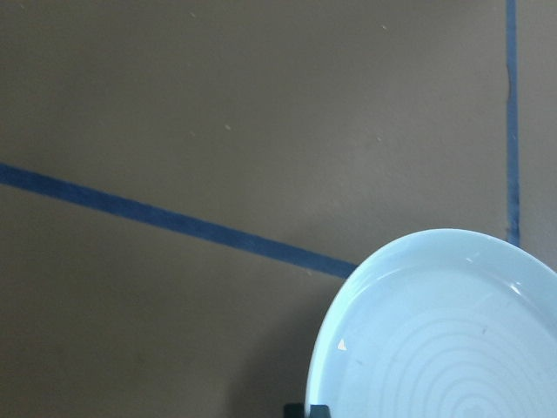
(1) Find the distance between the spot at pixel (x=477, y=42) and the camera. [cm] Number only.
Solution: 30.9
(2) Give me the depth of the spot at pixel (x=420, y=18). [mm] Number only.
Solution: 301
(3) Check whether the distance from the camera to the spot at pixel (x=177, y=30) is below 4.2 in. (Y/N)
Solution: N
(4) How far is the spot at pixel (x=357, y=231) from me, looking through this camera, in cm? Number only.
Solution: 23.0
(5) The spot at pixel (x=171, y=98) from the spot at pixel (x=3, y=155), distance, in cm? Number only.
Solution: 8.6
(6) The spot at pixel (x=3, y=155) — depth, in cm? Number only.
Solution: 19.2
